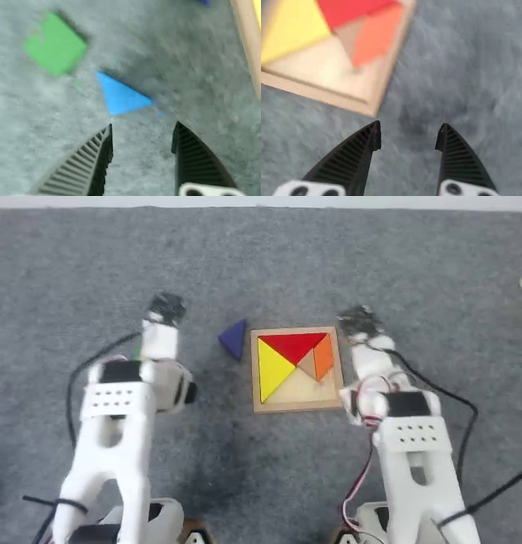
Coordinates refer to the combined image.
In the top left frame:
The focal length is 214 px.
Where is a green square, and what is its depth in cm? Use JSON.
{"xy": [56, 49], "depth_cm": 14.9}
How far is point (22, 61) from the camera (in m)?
0.16
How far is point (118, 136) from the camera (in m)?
0.16
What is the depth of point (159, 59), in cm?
15.7
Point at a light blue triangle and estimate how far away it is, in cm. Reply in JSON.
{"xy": [122, 97], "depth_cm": 15.4}
